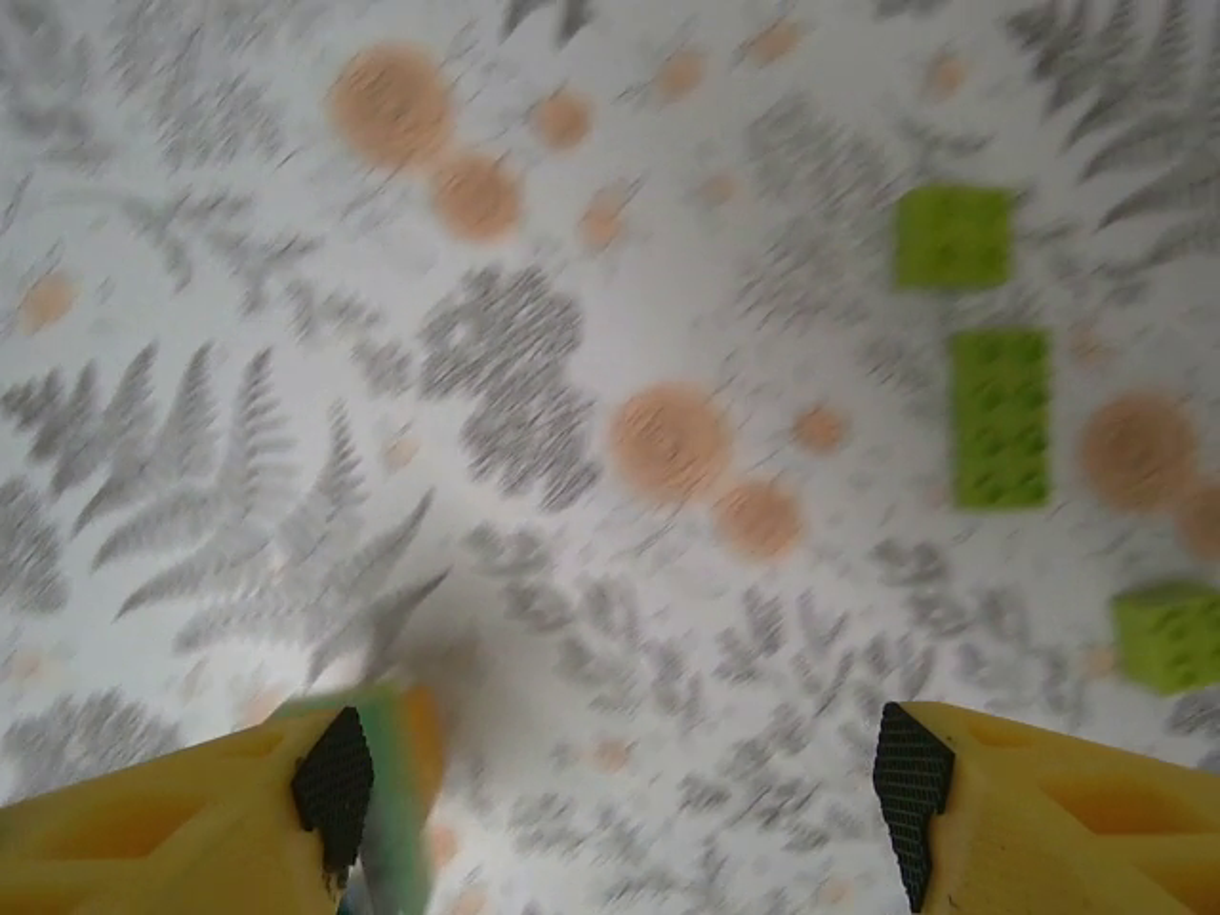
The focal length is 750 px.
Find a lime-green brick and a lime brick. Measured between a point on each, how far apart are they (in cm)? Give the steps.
Lime-green brick: pixel (955, 227), depth: about 24.5 cm
Lime brick: pixel (1167, 620), depth: about 25.4 cm
Difference across the image: about 15.3 cm
Depth difference = 25.4 - 24.5 = 0.9 cm
Straight-line distance = sqrt(difference across the image^2 + depth difference^2) = sqrt(15.3^2 + 0.9^2) = 15.3 cm
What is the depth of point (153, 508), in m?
0.248
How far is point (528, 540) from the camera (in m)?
0.257
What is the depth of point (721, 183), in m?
0.257
